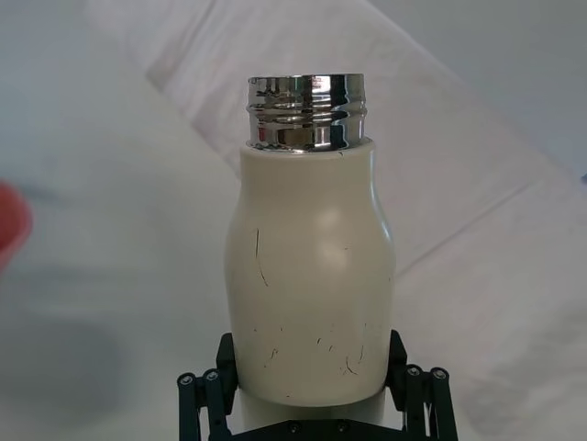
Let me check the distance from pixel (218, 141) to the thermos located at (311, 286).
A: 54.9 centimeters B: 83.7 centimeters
A
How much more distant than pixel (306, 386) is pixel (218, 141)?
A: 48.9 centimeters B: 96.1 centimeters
A
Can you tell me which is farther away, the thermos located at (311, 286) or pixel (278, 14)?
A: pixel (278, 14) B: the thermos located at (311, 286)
A
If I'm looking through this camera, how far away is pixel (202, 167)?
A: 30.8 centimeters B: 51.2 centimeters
B
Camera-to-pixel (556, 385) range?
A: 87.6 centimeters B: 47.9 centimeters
B
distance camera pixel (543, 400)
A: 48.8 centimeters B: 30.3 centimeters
A
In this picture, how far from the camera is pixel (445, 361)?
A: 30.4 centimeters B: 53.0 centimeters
B
